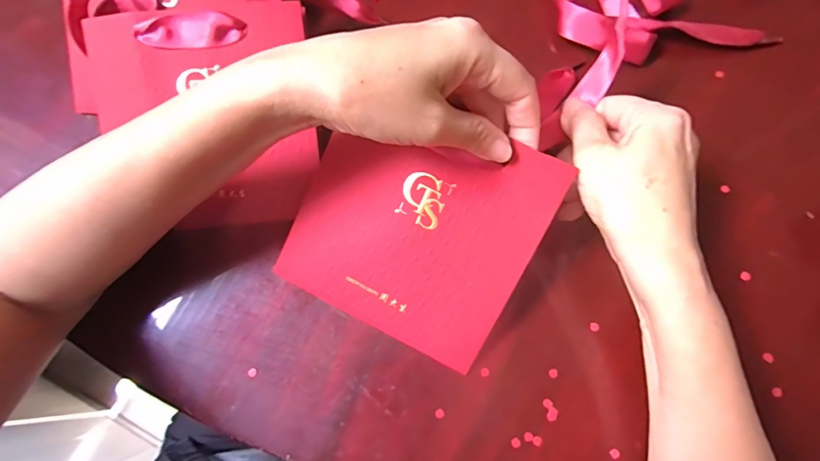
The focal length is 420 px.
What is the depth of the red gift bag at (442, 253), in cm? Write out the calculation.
Opposite edges: (320, 165), (524, 272)
Actual size: about 13.8 cm
Size in pixels = sqrt((524 - 320)^2 + (272 - 165)^2) = 230 px
Distance = focal length * actual size / size in pixels = 420 * 13.8 / 230 = 25.2 cm
